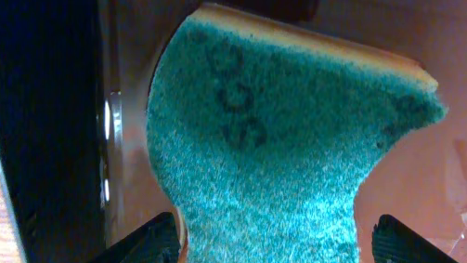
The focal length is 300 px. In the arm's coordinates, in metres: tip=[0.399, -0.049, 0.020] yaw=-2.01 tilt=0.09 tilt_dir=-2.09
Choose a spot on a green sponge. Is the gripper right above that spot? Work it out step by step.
Green sponge: pixel (280, 114)
Where the gripper would land: (273, 230)
Offset right in the image ≈ 0.001 m
Offset up in the image ≈ 0.042 m
Image right, in the arm's axes = (cos(yaw), sin(yaw)) = (cos(-2.01), sin(-2.01)) = (-0.425, -0.905)
Image up, in the arm's axes = (-sin(yaw), cos(yaw)) = (0.905, -0.425)
Move = offset right * image right + offset up * image up = 0.001 * (-0.425, -0.905) + 0.042 * (0.905, -0.425) = (0.038, -0.019) m
Target = tip + move = (0.399, -0.049) + (0.038, -0.019) = (0.437, -0.068) m
Distance to move = sqrt(0.038^2 + (-0.019)^2) = 0.042 m
Lined up (within 0.02 m)? 0.042 >= 0.02, so no
